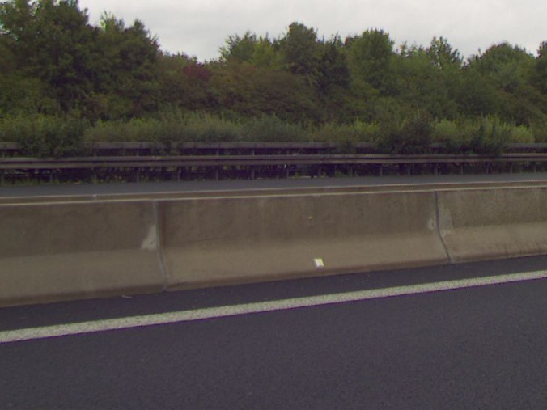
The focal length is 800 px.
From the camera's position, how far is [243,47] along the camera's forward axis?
70398 millimetres

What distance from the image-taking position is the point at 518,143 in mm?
33544

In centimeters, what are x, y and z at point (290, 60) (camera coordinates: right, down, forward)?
(126, -1070, 6074)

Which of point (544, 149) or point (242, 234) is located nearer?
point (242, 234)

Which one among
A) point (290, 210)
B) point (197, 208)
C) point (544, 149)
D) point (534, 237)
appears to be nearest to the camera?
point (197, 208)

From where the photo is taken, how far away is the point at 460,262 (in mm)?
9028

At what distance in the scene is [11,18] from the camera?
47.1 metres

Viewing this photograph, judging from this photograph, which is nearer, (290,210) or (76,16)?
(290,210)

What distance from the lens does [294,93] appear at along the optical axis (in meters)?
57.1

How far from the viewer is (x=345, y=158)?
92.9 feet

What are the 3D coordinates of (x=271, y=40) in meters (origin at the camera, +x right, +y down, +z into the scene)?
(-0.20, -12.49, 61.82)

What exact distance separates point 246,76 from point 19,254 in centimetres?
5015

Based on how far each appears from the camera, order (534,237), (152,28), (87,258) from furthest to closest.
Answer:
(152,28)
(534,237)
(87,258)

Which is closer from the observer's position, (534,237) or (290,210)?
(290,210)

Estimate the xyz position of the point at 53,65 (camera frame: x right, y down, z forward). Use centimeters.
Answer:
(-1307, -795, 4648)

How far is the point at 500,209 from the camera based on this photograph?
992 cm

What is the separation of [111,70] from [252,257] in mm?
44241

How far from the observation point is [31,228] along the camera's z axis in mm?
6969

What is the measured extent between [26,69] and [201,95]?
1138cm

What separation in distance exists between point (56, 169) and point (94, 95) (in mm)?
23617

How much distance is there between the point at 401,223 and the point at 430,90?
58.6 meters

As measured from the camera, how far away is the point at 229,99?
178 feet

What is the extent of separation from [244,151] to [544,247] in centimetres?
1633
